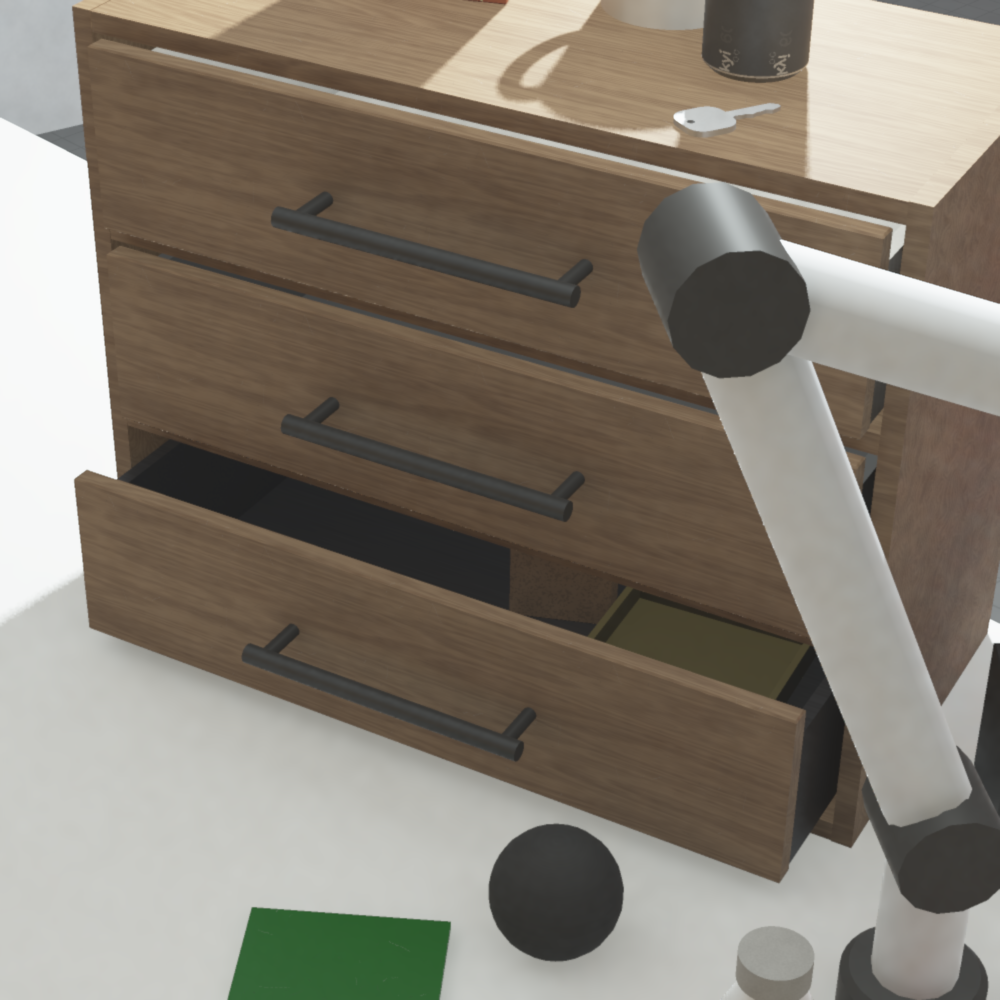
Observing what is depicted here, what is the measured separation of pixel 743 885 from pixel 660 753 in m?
0.09

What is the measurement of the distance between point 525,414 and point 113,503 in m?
0.26

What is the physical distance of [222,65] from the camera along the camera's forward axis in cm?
126.3

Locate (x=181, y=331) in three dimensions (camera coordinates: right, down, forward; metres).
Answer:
(-0.174, -0.092, 1.233)

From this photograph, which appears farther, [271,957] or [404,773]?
[404,773]

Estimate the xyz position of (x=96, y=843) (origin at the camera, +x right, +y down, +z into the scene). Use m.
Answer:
(-0.212, 0.180, 1.184)

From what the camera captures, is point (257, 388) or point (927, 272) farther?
point (257, 388)

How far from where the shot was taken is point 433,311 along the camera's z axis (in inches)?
44.80

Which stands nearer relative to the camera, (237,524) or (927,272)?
(927,272)

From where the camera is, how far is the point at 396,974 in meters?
1.10

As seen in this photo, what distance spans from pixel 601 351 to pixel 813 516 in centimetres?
23.6

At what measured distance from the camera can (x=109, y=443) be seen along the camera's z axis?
4.983 ft

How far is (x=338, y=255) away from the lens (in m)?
1.15

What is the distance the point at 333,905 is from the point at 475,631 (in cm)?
15.7

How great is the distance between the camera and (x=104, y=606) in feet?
4.28

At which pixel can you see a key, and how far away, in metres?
(717, 119), 1.055 metres

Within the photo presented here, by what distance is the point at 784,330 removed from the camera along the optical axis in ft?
2.72

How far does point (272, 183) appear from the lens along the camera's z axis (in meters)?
1.15
